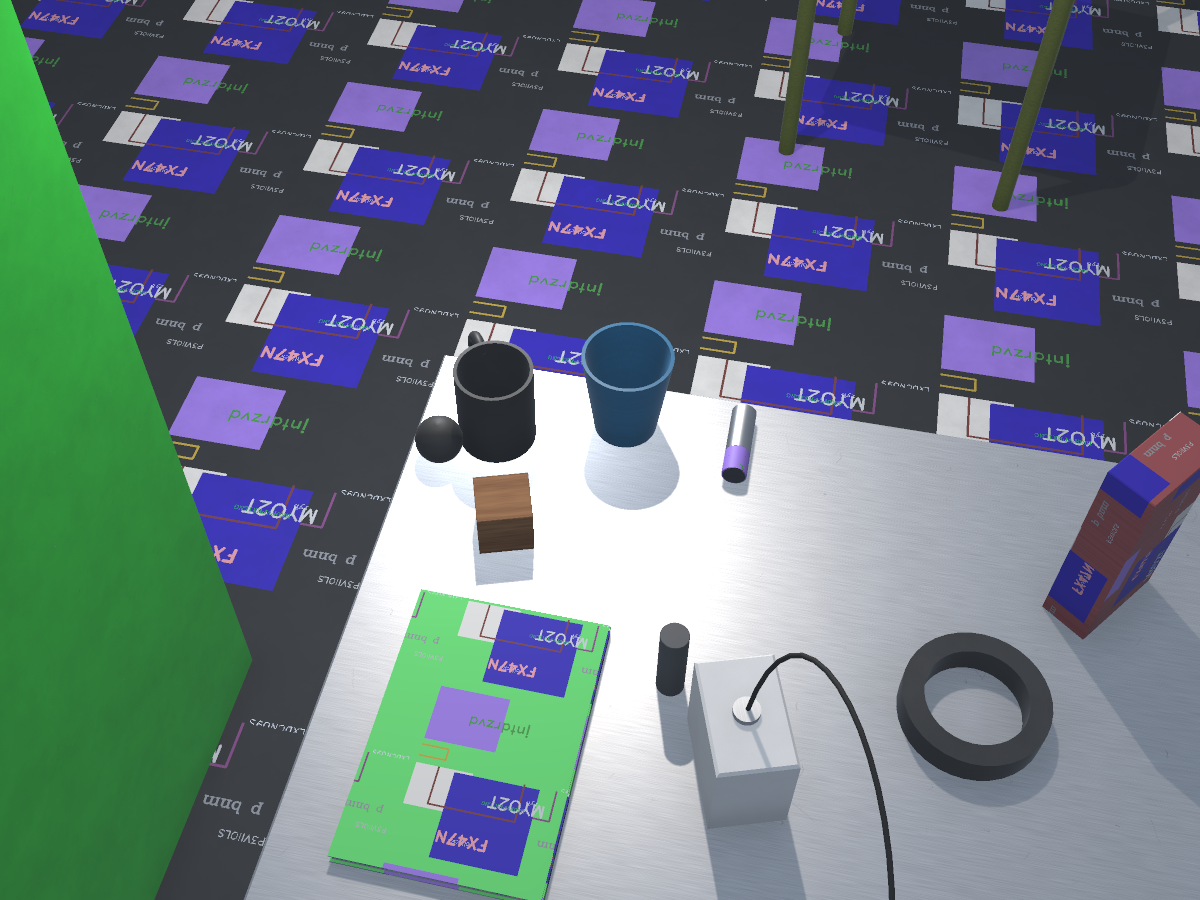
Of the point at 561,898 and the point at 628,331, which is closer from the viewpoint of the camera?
the point at 561,898

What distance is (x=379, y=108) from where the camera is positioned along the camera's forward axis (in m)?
2.518

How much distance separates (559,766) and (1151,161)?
191.7 cm

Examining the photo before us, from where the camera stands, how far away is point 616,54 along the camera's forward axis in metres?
2.625

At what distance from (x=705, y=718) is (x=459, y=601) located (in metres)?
0.235

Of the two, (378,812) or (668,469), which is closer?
(378,812)

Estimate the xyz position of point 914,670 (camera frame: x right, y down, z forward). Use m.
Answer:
(0.230, 0.162, 1.021)

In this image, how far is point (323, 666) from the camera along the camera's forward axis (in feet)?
5.927

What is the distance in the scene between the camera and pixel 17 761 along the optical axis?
1.243 meters

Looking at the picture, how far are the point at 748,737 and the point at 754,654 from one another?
0.466ft

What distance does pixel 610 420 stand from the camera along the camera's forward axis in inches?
45.16

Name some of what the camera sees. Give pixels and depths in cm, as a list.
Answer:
- cube (503, 513): 108.0 cm
- cylinder (672, 659): 99.0 cm

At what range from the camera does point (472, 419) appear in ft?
3.706

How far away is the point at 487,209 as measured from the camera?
235.3cm

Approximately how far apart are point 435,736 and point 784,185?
5.279 feet

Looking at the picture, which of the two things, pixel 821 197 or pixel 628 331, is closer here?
pixel 628 331

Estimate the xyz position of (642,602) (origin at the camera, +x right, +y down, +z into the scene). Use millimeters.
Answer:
(33, 118, 1083)

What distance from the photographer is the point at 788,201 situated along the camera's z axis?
237.4 cm
